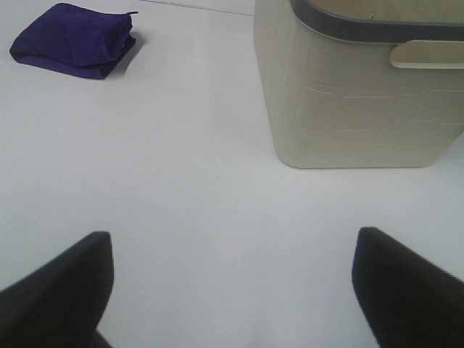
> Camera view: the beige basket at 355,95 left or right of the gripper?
Right
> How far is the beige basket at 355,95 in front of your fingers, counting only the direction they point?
Roughly 23.2 cm
